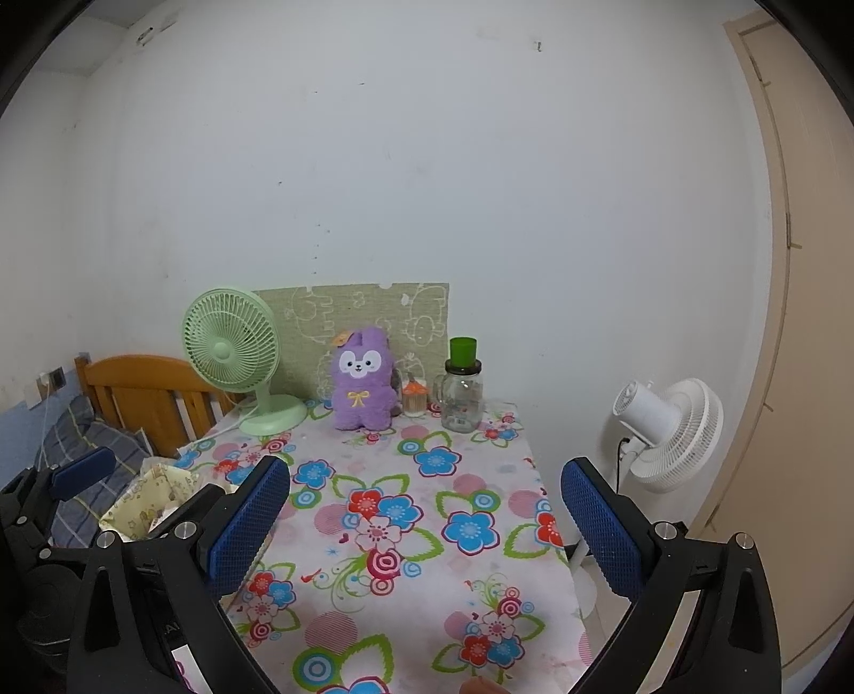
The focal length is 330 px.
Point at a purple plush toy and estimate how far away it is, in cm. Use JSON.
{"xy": [363, 399], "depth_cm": 65.8}
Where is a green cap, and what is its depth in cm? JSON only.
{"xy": [464, 348], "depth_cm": 61.2}
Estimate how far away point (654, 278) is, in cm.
66.4
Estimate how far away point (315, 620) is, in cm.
27.4
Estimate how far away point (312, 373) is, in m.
0.80
